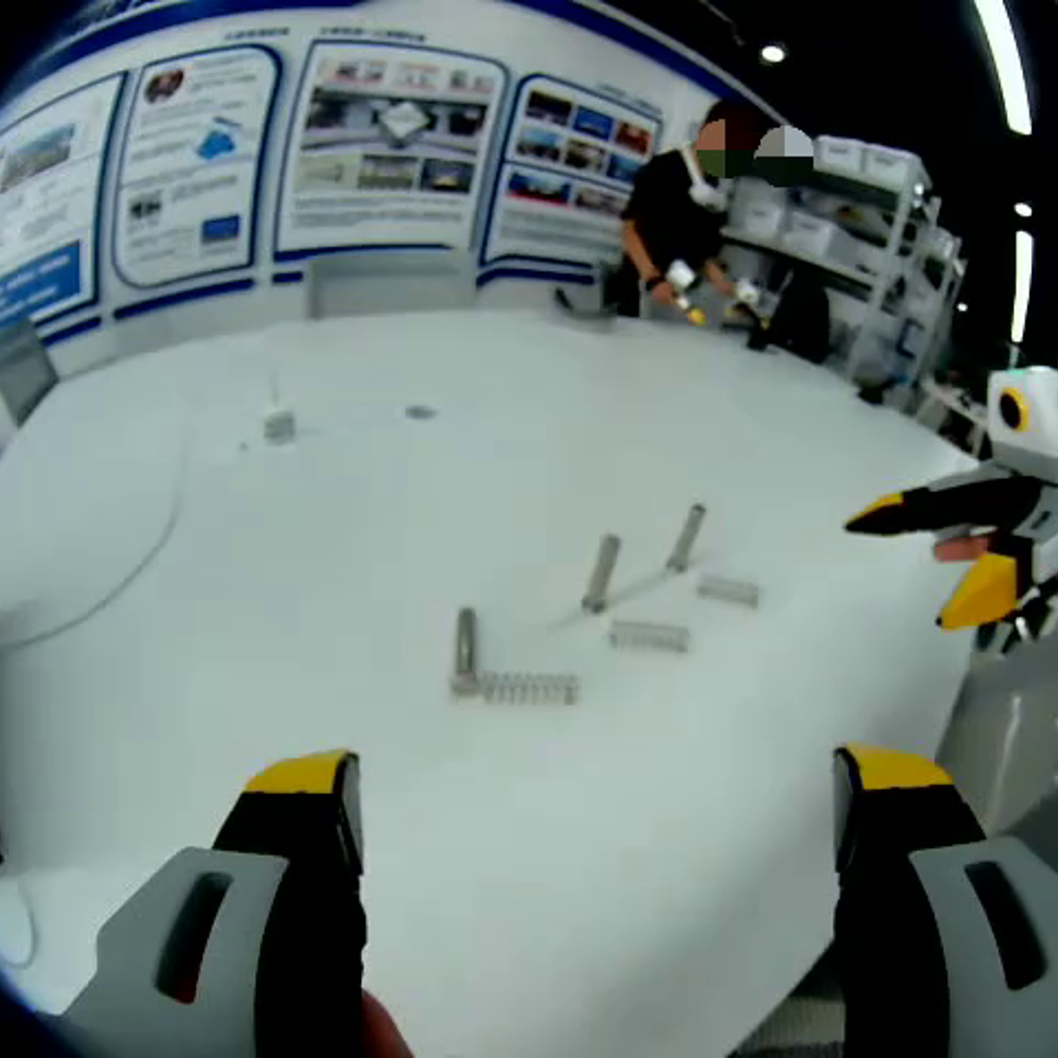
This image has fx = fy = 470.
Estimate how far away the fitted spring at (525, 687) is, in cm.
26.6
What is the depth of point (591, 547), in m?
0.373
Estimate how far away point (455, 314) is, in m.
0.973
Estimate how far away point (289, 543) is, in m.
0.299
